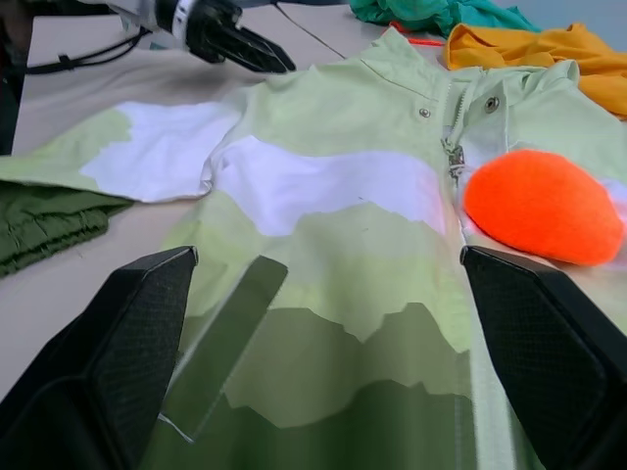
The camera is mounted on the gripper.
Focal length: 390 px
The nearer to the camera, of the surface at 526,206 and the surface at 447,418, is the surface at 447,418.
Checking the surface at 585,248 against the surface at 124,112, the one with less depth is the surface at 585,248.
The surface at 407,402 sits 0.15 m from the camera.
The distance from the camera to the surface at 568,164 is 0.24 m.
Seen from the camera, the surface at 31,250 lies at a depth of 0.23 m.
